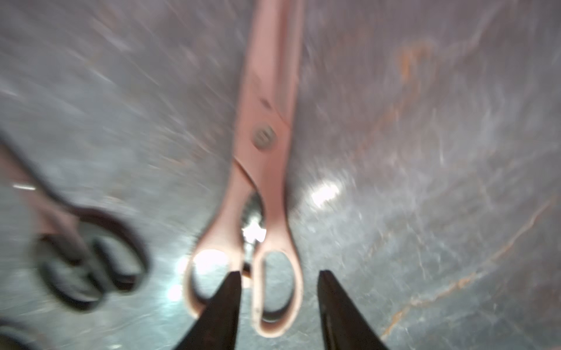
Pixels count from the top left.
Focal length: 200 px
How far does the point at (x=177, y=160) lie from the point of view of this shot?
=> 10.5 cm
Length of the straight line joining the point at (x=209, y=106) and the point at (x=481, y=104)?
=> 14.4 cm
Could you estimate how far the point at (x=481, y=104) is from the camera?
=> 10.5 cm
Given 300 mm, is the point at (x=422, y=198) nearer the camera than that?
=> yes
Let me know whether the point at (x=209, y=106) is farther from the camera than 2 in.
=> yes
